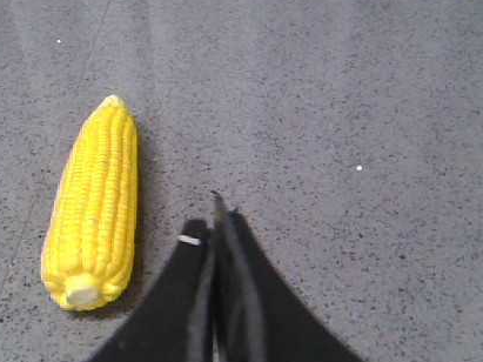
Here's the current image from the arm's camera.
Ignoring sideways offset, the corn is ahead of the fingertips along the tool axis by 6.2 inches.
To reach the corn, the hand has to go left.
